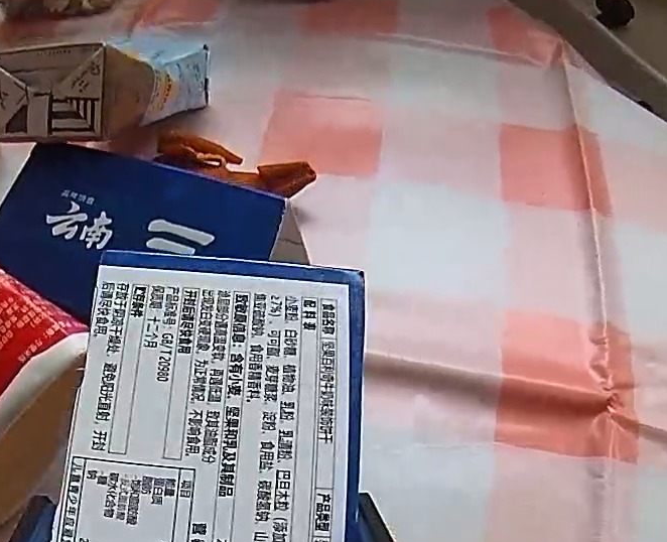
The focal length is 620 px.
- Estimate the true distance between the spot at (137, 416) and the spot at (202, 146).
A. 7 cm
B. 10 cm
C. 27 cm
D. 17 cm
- D.
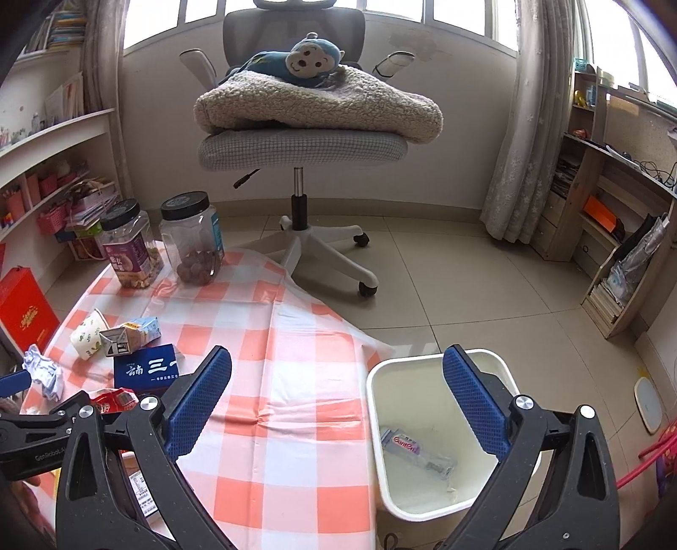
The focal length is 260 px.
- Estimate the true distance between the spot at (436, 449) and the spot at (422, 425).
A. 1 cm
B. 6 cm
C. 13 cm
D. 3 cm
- B.
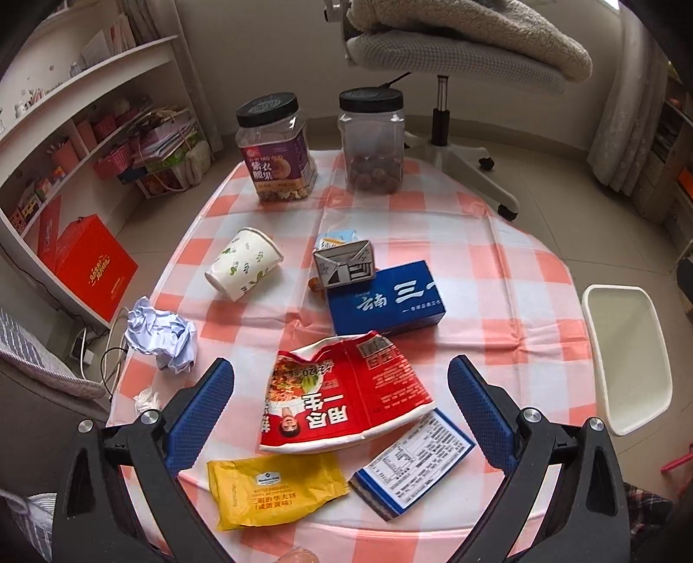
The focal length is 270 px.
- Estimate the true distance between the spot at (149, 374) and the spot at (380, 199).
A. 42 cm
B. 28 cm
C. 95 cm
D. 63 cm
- A.
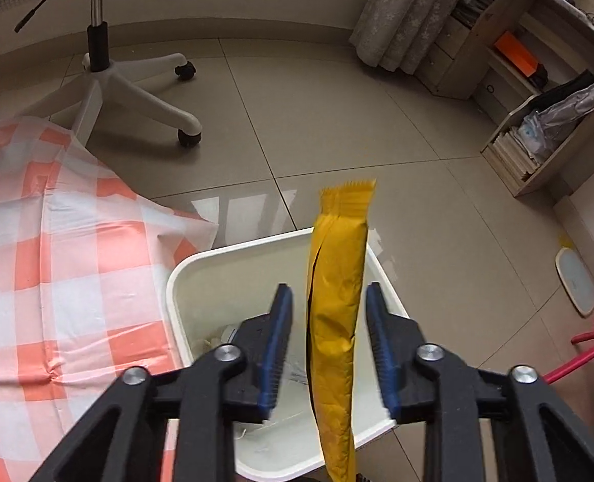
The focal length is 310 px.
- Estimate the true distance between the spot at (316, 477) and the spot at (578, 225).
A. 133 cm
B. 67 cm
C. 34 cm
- A.
